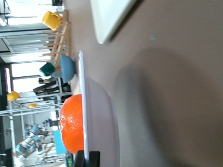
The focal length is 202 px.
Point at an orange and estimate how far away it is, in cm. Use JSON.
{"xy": [72, 124], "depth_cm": 22.2}
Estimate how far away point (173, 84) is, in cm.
18.8
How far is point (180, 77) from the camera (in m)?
0.176
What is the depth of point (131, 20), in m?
0.264
